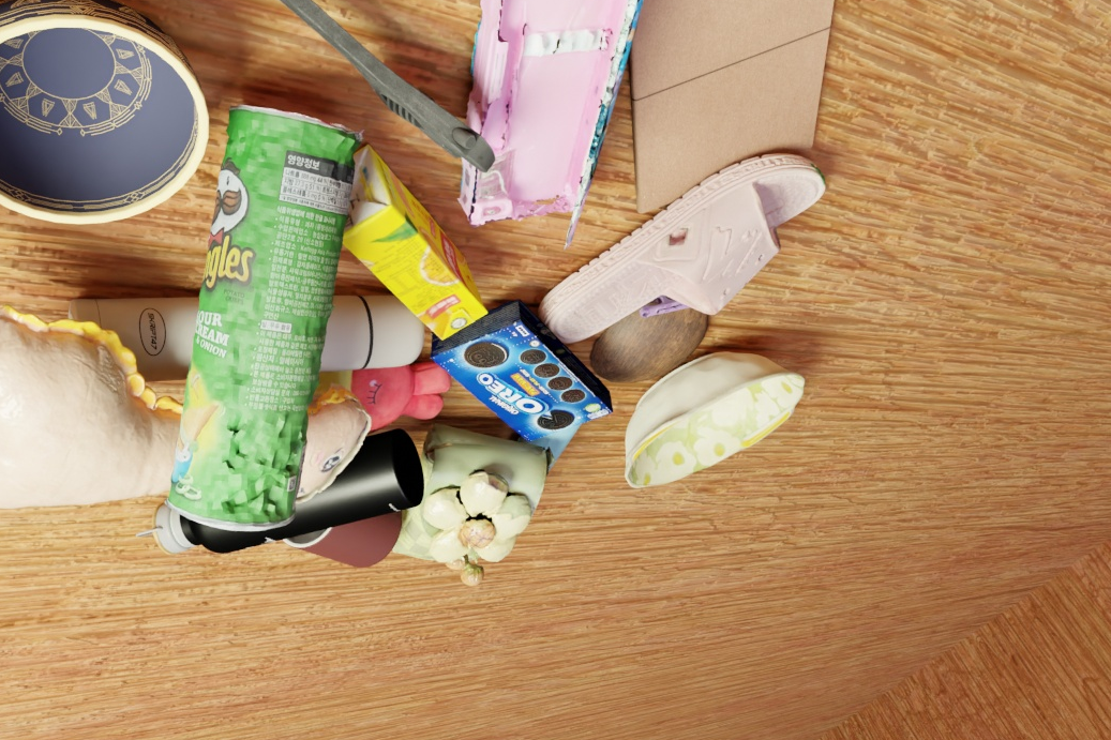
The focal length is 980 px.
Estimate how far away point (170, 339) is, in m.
0.619
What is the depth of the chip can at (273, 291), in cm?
53.8
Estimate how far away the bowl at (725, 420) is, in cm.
92.5
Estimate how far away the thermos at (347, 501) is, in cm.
76.6
